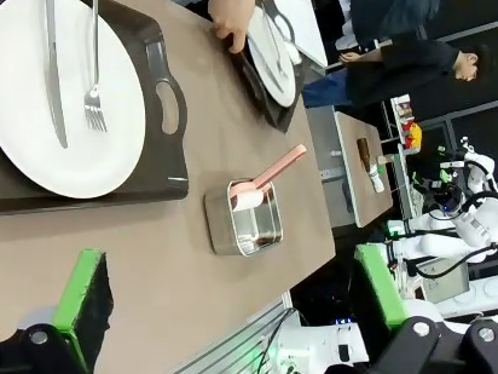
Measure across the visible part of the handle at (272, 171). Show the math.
Actual span ≈ 10.9 cm
Edge pixels: (255, 186), (304, 146)
Span in pixels = √((304 - 255)² + (186 - 146)²) = 63 px
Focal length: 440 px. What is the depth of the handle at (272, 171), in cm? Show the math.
Depth = focal length × actual span / span in pixels = 440 × 10.9 / 63 = 76.1 cm
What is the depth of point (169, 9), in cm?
77.3
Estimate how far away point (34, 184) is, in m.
0.437
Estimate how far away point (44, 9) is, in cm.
47.9
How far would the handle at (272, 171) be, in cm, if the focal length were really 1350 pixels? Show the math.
Depth = focal length × actual span / span in pixels = 1350 × 10.9 / 63 = 233.6 cm
